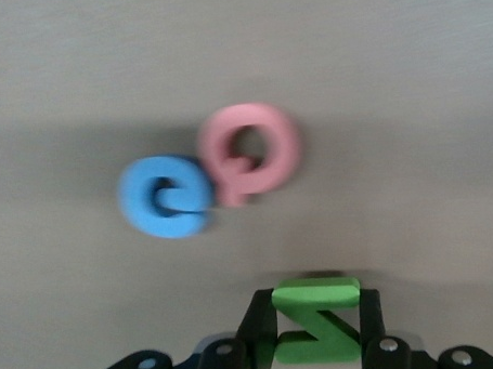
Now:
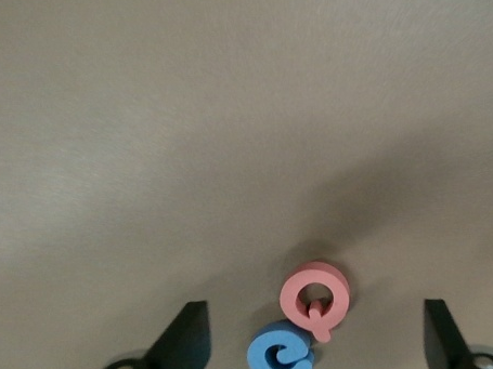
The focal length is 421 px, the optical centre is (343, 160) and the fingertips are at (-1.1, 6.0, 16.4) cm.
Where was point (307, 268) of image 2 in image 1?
[261, 105]
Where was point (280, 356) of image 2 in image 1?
[164, 194]
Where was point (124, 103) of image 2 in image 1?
out of view
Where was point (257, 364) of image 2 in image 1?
[130, 188]
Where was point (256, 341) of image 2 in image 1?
[145, 160]
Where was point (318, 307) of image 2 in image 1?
[244, 162]
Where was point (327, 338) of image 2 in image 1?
[236, 204]
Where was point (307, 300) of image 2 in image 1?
[236, 150]
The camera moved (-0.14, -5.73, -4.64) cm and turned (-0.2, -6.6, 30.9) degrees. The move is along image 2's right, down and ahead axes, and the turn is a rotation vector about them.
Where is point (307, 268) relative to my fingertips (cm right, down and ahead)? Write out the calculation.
Match in image 1: (261, 105)
Lens distortion: small
Without the rotation = (261, 105) rotated by (0.2, 6.6, -30.9) degrees = (292, 141)
Parallax in y = 141 - 268 = -127 px
Pixels from centre = 141 - 160 = -19 px
Depth = (focal length * move down - pixels from centre * move ahead) / parallax = (421 * (-5.73) - (-19) * (-4.64)) / (-127) = (-2412.33 - 88.16) / (-127) = -2500.49 / (-127) = 19.7 cm
Right of the camera = (x - centre x) * depth / focal length = (307 - 343) * 19.7 / 421 = -1.7 cm
Down from the camera = (y - centre y) * depth / focal length = (268 - 160) * 19.7 / 421 = 5.1 cm
Offset = (right, down, depth) - fingertips = (-1.7, 5.1, 19.7) - (-1.1, 6.0, 16.4) = (-0.6, -0.9, 3.3) cm
Would the fingertips close on that exact spot? no
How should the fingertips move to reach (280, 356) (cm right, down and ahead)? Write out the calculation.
Match in image 1: (164, 194)
Lens distortion: small
Without the rotation = (164, 194) rotated by (0.2, 6.6, -30.9) degrees = (257, 263)
Parallax in y = 263 - 356 = -93 px
Pixels from centre = 263 - 160 = 103 px
Depth = (focal length * move down - pixels from centre * move ahead) / parallax = (421 * (-5.73) - 103 * (-4.64)) / (-93) = (-2412.33 - (-477.92)) / (-93) = -1934.41 / (-93) = 20.8 cm
Right of the camera = (x - centre x) * depth / focal length = (280 - 343) * 20.8 / 421 = -3.1 cm
Down from the camera = (y - centre y) * depth / focal length = (356 - 160) * 20.8 / 421 = 9.7 cm
Offset = (right, down, depth) - fingertips = (-3.1, 9.7, 20.8) - (-1.1, 6.0, 16.4) = (-2.0, 3.7, 4.4) cm
Would the fingertips close on that exact spot? no
